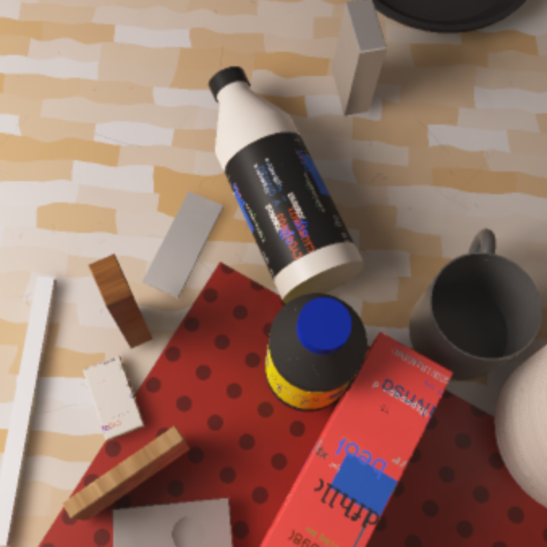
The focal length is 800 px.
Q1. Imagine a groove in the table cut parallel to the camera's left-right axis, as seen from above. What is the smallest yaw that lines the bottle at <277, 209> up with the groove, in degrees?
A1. 66

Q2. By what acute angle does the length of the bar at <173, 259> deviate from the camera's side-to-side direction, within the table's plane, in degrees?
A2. 67

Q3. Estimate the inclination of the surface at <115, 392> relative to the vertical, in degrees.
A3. 90

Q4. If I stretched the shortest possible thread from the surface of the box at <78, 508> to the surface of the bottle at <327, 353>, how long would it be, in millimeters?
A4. 69

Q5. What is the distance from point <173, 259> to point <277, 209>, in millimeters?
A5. 96

